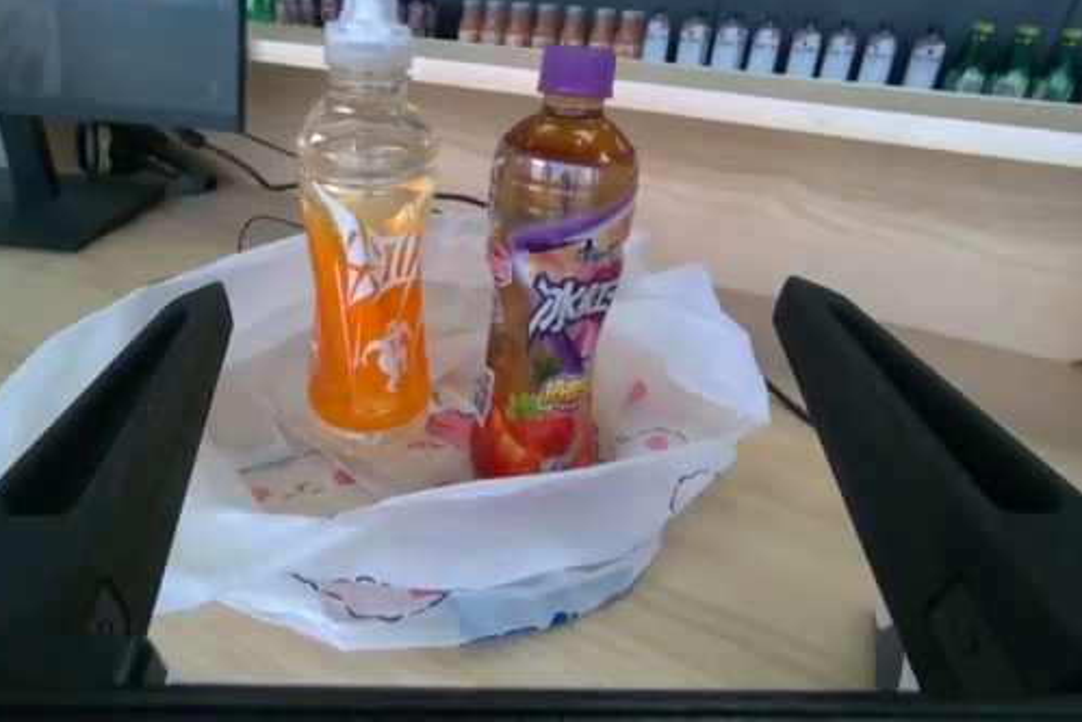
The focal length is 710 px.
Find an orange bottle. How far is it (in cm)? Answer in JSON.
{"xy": [367, 246], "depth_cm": 33.5}
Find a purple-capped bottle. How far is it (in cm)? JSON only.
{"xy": [558, 267], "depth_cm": 29.7}
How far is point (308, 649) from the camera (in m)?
0.29
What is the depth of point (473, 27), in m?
2.04
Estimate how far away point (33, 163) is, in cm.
69.9
